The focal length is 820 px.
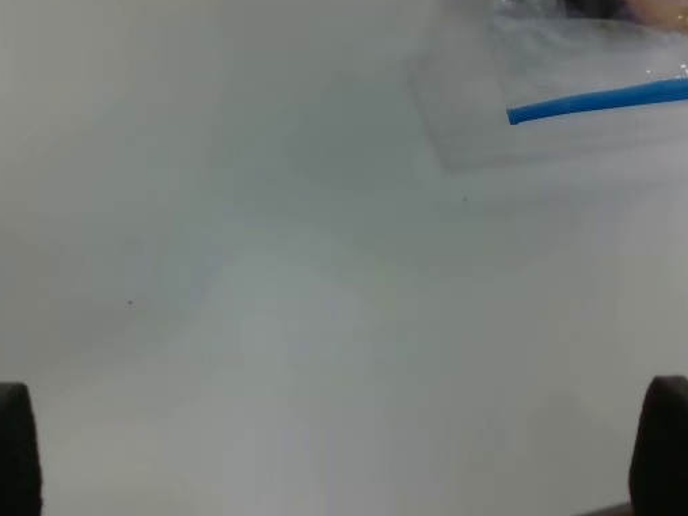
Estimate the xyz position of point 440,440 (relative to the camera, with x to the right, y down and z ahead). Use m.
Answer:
(0.048, 0.091, 0.416)

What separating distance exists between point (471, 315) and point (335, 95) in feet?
0.59

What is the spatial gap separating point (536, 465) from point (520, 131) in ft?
0.73

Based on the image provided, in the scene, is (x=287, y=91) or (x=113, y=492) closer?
(x=113, y=492)

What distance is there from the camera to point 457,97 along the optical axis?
1.805 feet

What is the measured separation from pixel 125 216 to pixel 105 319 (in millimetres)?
68

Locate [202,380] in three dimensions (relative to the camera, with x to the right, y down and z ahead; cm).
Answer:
(-7.4, 6.4, 42.9)

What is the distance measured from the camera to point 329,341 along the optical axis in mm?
445

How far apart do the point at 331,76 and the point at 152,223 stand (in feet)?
0.54

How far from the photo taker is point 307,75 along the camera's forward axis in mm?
553

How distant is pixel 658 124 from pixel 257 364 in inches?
12.17

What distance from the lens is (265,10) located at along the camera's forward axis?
1.926ft

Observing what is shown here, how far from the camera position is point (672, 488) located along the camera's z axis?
0.375ft

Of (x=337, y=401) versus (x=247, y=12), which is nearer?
(x=337, y=401)

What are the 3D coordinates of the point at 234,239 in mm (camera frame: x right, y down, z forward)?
(-64, -11, 478)

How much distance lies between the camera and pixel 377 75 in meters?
0.56

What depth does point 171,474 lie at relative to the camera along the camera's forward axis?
0.40m

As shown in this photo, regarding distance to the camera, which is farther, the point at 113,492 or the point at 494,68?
the point at 494,68

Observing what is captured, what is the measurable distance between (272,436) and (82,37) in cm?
31.8

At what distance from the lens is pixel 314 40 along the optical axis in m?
0.57

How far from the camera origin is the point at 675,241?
491 millimetres
